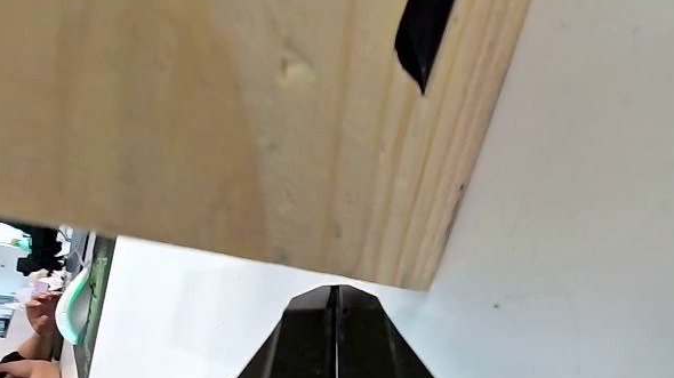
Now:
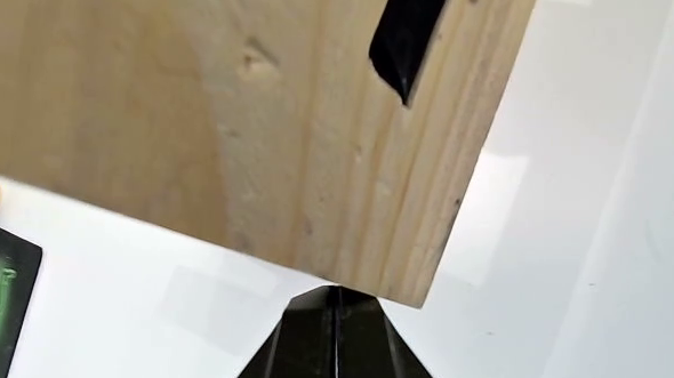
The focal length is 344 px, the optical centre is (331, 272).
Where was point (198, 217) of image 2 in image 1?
moved
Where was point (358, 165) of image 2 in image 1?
moved
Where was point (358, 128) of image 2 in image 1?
moved
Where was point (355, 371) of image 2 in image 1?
on the gripper
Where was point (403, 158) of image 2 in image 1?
moved
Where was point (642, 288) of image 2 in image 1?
out of view
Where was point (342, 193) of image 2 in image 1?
moved
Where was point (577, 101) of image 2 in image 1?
out of view
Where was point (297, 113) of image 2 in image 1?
moved
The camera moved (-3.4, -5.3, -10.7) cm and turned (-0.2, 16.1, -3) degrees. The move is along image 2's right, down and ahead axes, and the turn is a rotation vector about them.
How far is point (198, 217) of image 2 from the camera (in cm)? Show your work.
Same point in image 1: it moved, so can't triangulate
Estimated depth ≈ 5.7 cm
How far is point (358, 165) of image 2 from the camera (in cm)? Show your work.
Same point in image 1: it moved, so can't triangulate
Estimated depth ≈ 7.4 cm
